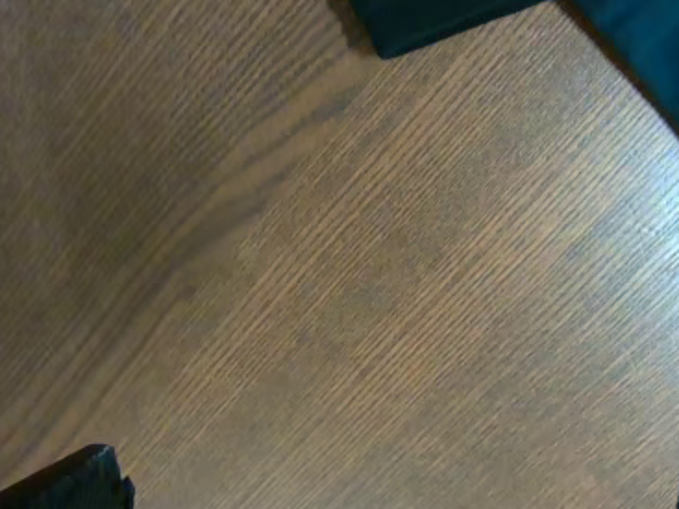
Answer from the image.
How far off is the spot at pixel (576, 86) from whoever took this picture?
0.212 metres
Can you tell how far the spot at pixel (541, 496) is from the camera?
0.248 metres
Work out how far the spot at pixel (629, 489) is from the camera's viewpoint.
0.243 metres
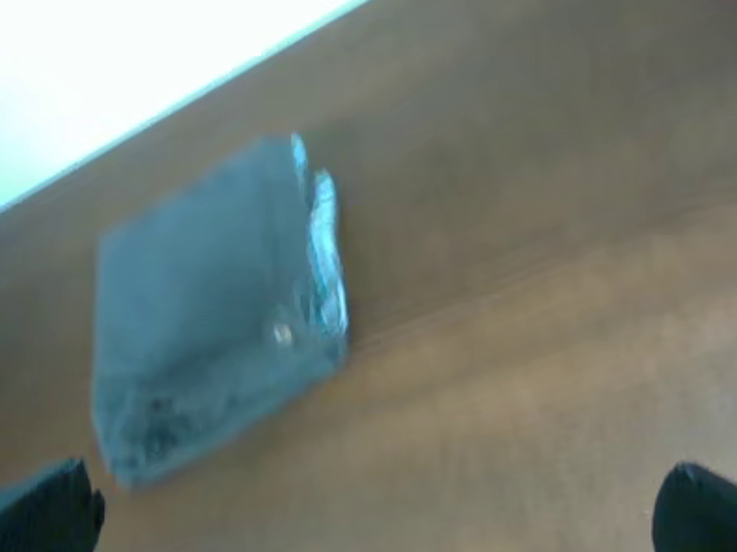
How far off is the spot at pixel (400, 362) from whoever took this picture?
0.488 metres
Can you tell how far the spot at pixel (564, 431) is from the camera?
0.413 metres
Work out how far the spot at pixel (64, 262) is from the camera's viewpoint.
0.739 metres
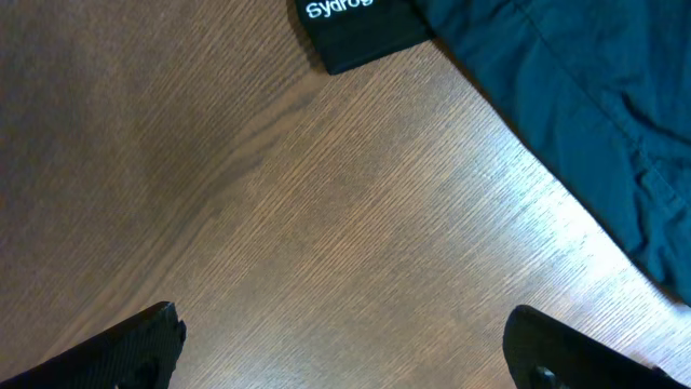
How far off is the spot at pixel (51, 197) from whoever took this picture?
0.236 metres
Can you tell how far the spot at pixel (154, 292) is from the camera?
0.250 metres
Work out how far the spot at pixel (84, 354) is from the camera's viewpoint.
0.063 metres
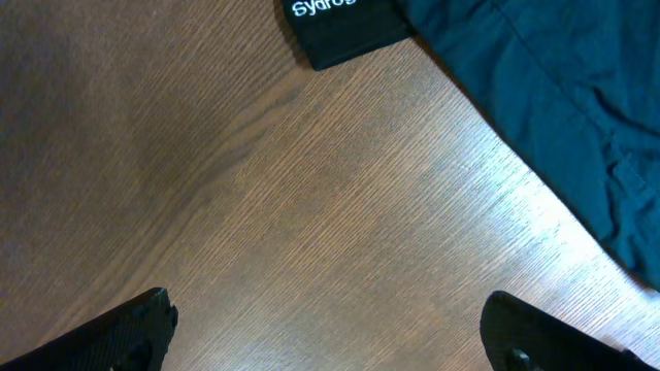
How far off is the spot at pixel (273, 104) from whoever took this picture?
0.221 metres
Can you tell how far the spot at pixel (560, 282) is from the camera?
0.250 metres
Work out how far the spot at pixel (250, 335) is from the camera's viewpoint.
0.260 metres
